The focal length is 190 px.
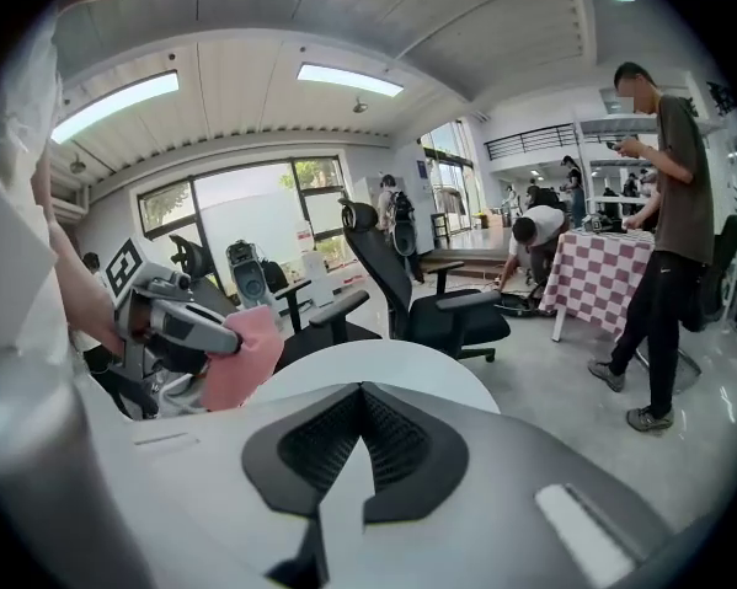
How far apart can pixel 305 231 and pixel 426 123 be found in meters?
2.932

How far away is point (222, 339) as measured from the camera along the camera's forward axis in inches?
6.15

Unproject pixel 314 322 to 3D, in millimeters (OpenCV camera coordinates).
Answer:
(-175, 92, 582)

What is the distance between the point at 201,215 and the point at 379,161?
3419 millimetres

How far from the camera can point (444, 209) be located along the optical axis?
419.6 cm

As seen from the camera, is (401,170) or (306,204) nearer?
(306,204)

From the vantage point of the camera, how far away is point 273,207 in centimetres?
278.5

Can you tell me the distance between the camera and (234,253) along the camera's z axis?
187.7 cm

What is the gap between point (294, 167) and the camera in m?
2.796

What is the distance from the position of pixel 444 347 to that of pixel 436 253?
3081 mm

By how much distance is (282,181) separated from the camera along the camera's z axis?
9.060ft

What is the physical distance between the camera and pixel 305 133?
2.400m

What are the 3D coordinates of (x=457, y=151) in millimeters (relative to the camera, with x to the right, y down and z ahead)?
(2544, -4035, 4195)

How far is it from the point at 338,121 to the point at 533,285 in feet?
12.321

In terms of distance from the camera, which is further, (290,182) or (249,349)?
(290,182)

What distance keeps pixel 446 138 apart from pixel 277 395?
245.46 inches

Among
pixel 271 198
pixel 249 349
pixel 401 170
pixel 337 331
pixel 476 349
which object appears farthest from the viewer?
pixel 401 170

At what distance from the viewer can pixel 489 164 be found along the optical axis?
14.077ft

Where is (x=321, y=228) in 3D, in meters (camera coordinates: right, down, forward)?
(-0.872, -1.245, 3.289)

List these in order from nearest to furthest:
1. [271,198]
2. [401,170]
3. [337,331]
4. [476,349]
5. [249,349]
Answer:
[249,349] → [337,331] → [476,349] → [271,198] → [401,170]

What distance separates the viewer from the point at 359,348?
18.22 inches

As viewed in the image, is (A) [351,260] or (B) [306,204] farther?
(A) [351,260]

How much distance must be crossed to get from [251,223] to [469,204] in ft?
17.763
